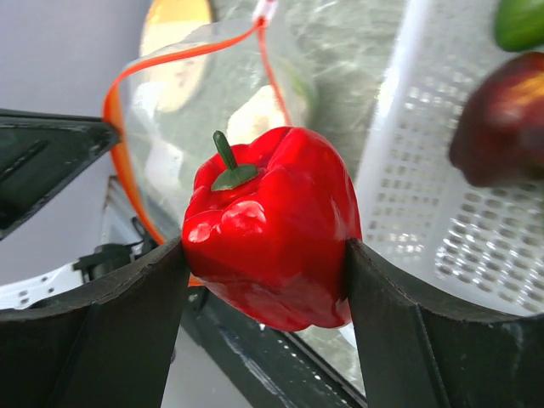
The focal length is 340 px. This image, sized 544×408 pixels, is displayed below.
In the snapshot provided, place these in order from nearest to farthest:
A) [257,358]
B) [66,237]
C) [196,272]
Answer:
[196,272] → [257,358] → [66,237]

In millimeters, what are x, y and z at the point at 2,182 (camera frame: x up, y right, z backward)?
(11, -148, -177)

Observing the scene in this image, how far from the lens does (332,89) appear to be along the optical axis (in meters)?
0.363

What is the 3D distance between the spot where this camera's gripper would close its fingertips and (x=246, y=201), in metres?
0.039

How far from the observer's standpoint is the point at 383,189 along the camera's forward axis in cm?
23.3

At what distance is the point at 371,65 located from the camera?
0.332m

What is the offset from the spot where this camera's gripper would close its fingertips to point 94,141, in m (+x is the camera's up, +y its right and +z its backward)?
(0.053, -0.100, -0.041)

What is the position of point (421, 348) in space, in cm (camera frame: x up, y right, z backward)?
(-3.0, 3.0, -6.9)

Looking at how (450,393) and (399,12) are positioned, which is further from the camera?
(399,12)

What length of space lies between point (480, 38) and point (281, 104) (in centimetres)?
16.8

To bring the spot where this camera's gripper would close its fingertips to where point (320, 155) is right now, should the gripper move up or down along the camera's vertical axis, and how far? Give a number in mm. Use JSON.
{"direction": "up", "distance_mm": 37}

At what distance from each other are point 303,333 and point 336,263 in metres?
0.300

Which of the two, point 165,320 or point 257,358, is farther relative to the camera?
point 257,358

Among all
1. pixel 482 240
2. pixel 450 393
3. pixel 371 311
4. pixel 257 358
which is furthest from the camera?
pixel 257 358

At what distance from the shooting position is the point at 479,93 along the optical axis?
208 mm

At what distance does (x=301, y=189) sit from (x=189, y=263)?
0.054 m

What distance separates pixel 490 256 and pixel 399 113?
14.5cm

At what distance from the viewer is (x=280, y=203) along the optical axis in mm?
114

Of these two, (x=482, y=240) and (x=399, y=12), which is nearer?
(x=482, y=240)

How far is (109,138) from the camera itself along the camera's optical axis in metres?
0.193

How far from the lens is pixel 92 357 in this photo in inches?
2.81

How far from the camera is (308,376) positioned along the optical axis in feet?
1.298

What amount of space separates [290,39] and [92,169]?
0.526 metres

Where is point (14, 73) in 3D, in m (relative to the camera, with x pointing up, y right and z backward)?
(0.212, -0.434, -0.543)

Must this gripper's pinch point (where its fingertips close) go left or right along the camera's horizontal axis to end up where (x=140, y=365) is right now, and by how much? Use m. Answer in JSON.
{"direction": "left", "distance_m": 0.035}

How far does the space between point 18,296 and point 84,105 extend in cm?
37.7

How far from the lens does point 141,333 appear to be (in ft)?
0.315
